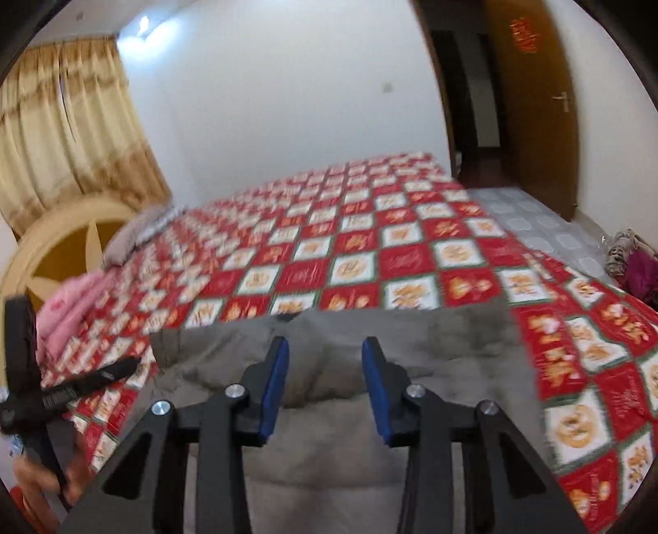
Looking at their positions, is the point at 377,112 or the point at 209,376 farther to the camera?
the point at 377,112

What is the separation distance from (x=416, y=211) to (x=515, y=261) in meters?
0.283

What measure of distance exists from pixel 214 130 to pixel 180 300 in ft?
6.874

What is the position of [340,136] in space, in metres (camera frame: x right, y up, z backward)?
(0.154, 1.206, -1.866)

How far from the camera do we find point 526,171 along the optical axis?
1646mm

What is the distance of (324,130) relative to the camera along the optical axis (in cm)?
184.9

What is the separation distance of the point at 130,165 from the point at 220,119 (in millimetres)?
931

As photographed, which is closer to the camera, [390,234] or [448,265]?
[448,265]

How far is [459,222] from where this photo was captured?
19.30 inches

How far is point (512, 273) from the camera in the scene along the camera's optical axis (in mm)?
330

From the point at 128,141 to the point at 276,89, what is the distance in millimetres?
1288

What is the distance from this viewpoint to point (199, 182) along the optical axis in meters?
2.240

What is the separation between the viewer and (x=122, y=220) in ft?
4.330

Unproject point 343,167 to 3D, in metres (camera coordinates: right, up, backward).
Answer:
(0.106, 0.566, -1.171)

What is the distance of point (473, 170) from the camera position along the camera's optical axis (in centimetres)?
241.3

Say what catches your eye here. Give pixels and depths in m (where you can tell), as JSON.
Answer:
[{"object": "brown door", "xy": [530, 102]}, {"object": "round headboard", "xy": [61, 246]}, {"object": "grey pillow", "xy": [136, 234], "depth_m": 1.196}]

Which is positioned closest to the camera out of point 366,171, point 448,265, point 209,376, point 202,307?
point 209,376

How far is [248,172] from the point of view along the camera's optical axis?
2137mm
